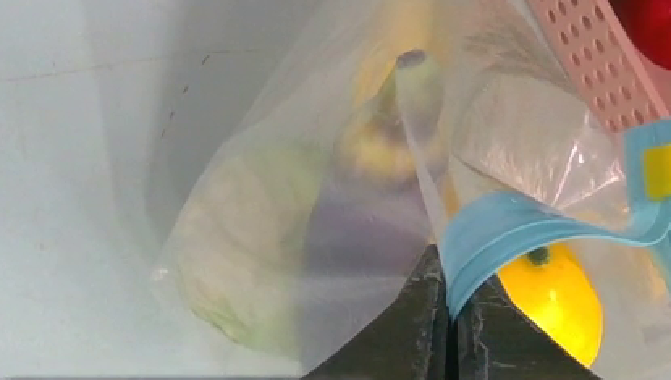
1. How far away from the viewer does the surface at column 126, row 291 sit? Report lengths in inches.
~15.1 inches.
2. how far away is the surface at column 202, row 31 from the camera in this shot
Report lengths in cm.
~39.5 centimetres.
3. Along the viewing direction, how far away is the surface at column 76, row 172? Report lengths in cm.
~38.4 centimetres.
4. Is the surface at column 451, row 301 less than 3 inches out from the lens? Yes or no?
No.
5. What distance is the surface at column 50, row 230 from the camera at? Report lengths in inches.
~15.0 inches.
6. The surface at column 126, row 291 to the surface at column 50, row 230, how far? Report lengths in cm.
~4.8 centimetres.
